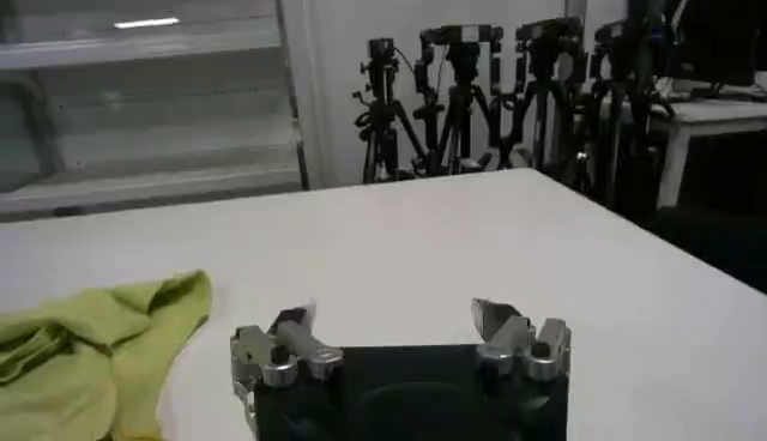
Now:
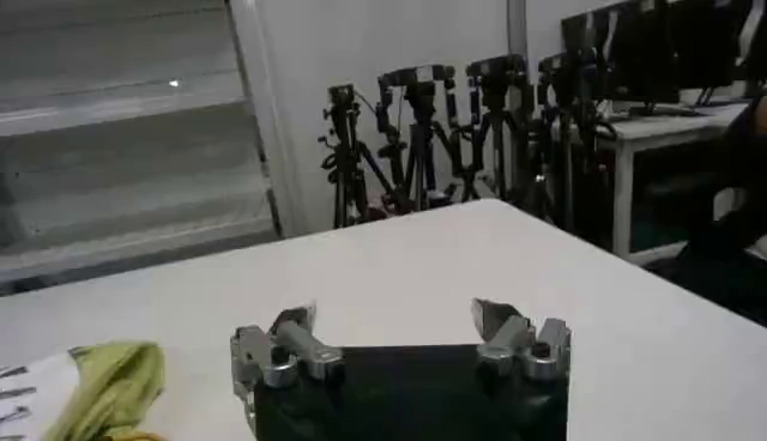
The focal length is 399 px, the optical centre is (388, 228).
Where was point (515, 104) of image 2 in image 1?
[565, 74]
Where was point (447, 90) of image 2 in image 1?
[492, 53]
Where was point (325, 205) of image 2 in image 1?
[354, 163]
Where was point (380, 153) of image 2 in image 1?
[415, 115]
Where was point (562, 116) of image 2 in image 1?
[614, 93]
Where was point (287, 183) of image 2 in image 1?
[317, 137]
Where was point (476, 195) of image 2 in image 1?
[511, 166]
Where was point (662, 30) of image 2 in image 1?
out of view
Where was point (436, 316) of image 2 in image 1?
[455, 283]
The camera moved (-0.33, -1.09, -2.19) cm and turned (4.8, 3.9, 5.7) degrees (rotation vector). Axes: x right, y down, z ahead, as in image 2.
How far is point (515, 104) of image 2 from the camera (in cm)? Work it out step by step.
In image 1: (565, 74)
Lens distortion: small
Without the rotation = (565, 74) rotated by (-4.8, -3.9, -5.7) degrees = (515, 100)
Parallax in y = 100 - 104 = -4 px, too small to triangulate
Depth by eye: about 138.4 cm
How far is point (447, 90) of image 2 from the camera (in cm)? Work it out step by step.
In image 1: (492, 53)
Lens distortion: small
Without the rotation = (492, 53) rotated by (-4.8, -3.9, -5.7) degrees = (445, 86)
Parallax in y = 86 - 90 = -4 px, too small to triangulate
Depth by eye: about 140.7 cm
